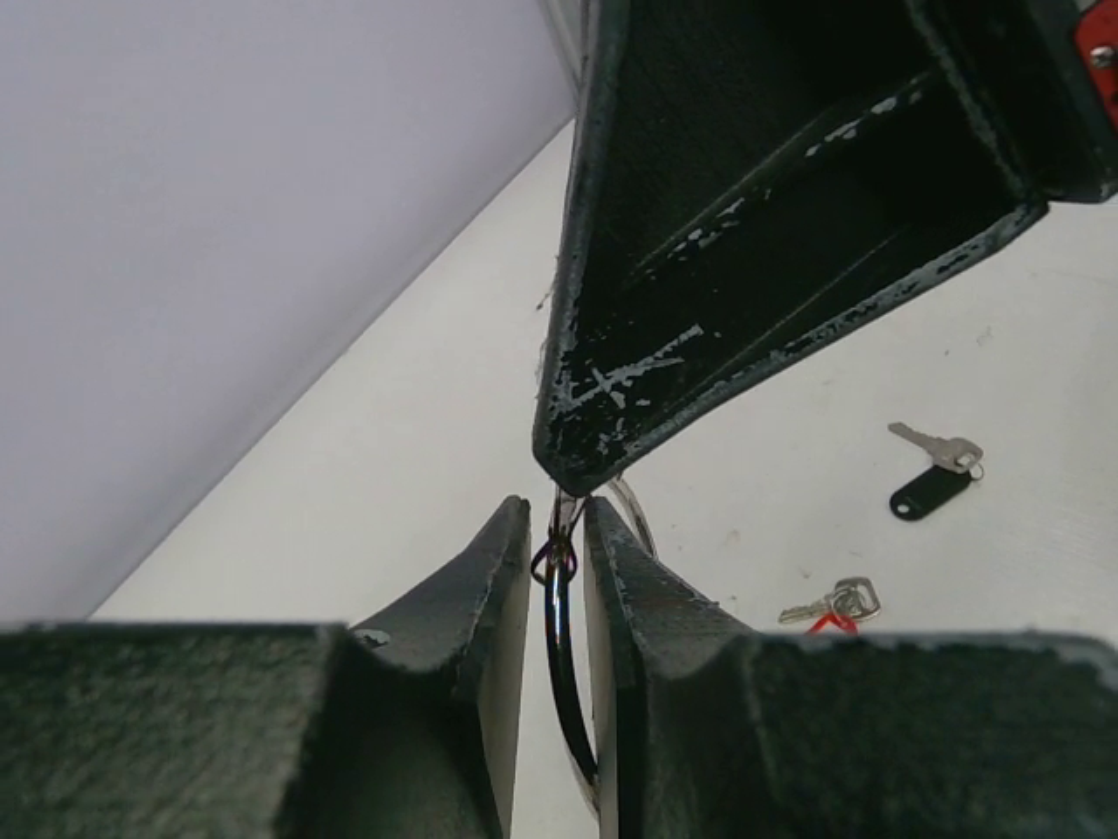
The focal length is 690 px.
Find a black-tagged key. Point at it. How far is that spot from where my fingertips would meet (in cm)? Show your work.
Where the fingertips would meet: at (560, 509), depth ≈ 14.9 cm
Black-tagged key: at (930, 490), depth ≈ 38.7 cm
Forward = object depth − fingertip depth = 38.7 − 14.9 = 23.8 cm
Right of the fingertips ≈ 21.1 cm
Down from the fingertips ≈ 1.8 cm
Straight-line distance = √(forward² + right² + down²) = √(23.8² + 21.1² + 1.8²) = 31.9 cm
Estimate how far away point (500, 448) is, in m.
0.543
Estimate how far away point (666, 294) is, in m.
0.103
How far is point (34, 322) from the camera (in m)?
0.541
